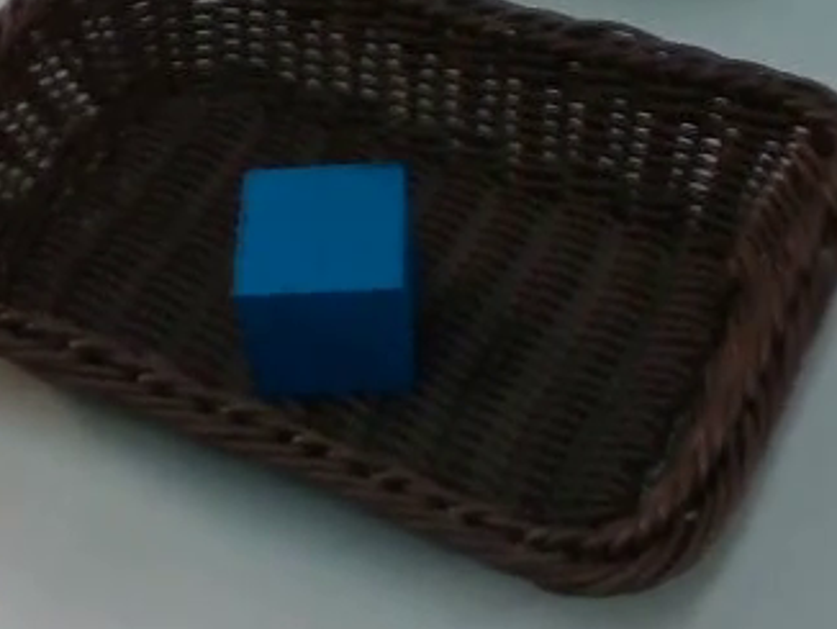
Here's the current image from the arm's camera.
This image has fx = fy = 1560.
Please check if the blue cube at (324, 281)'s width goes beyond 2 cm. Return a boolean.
true

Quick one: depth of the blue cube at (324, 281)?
approx. 44.4 cm

